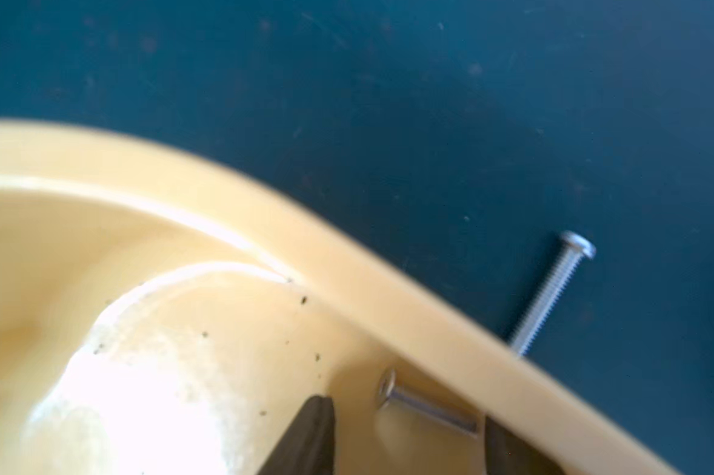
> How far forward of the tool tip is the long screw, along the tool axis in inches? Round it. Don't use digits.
one inch
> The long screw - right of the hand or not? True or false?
true
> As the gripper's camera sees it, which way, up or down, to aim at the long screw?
up
